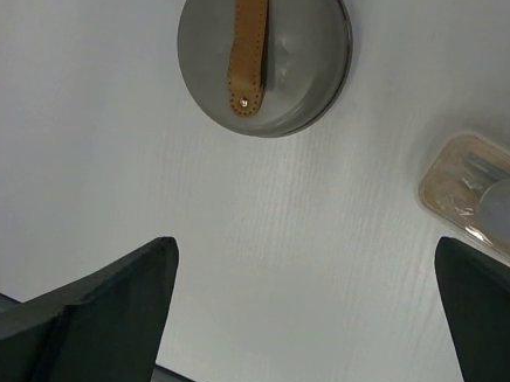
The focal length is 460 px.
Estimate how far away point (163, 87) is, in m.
0.32
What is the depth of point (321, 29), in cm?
24.9
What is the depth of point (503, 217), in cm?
23.4
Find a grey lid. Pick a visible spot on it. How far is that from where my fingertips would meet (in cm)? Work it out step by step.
Where the fingertips would meet: at (304, 247), depth ~ 14.9 cm
Grey lid: at (263, 42), depth ~ 25.6 cm
Ahead = object depth - fingertip depth = 25.6 - 14.9 = 10.7 cm
Right of the fingertips ~ -2.4 cm
Down from the fingertips ~ -10.0 cm
Distance = sqrt(ahead**2 + right**2 + down**2) = sqrt(10.7**2 + (-2.4)**2 + (-10.0)**2) = 14.8 cm
